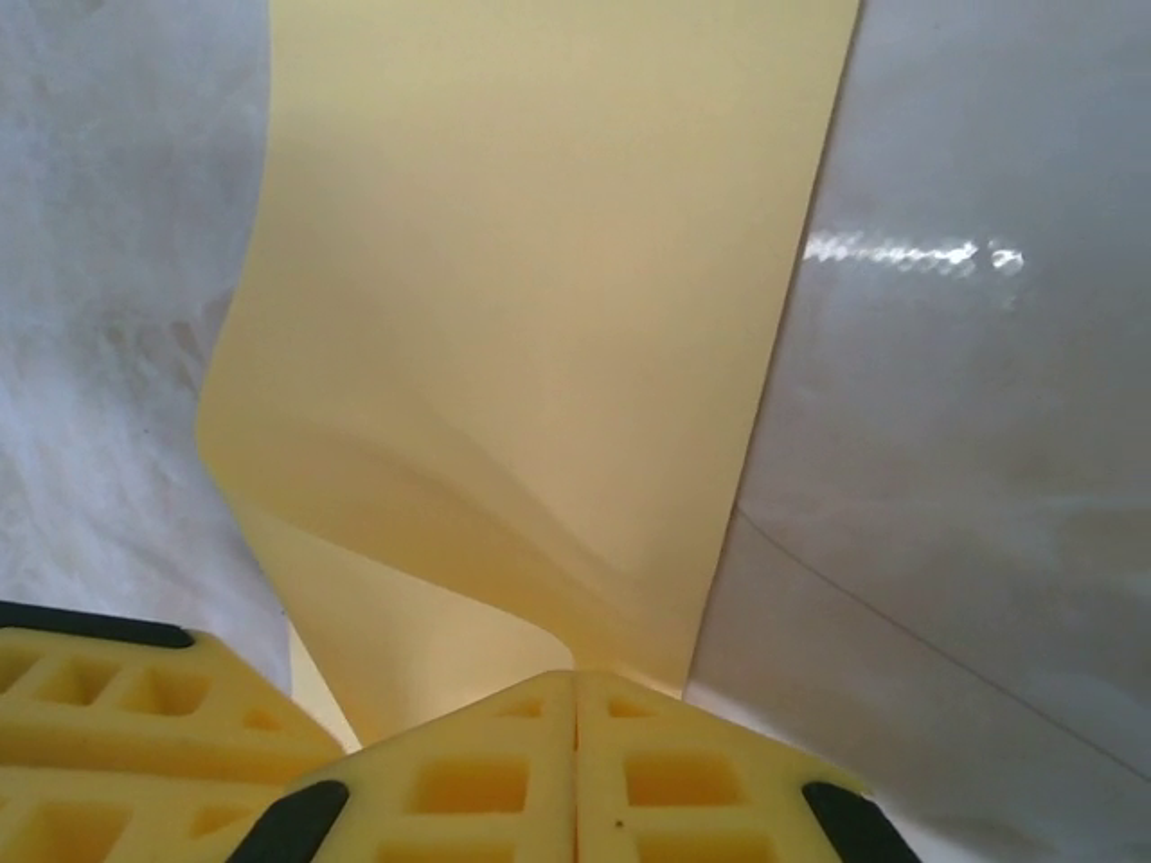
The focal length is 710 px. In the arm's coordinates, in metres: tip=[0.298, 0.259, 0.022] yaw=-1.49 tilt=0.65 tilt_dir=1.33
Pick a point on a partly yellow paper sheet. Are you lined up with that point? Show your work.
Partly yellow paper sheet: at (486, 382)
Going straight down, the gripper lands at: (633, 660)
Error right in the picture: about -0.026 m
Error up in the picture: about 0.039 m
Picture right, in the arm's axes = (cos(yaw), sin(yaw)) = (cos(-1.49), sin(-1.49)) = (0.081, -0.997)
Picture up, in the arm's axes = (-sin(yaw), cos(yaw)) = (0.997, 0.081)
Move = error right * picture right + error up * picture up = -0.026 * (0.081, -0.997) + 0.039 * (0.997, 0.081) = (0.037, 0.029) m
Goal = tip + move = (0.298, 0.259) + (0.037, 0.029) = (0.335, 0.288) m
Length of the move = sqrt(0.037^2 + 0.029^2) = 0.047 m
Lined up (within 0.02 m)? 0.047 >= 0.02, so no
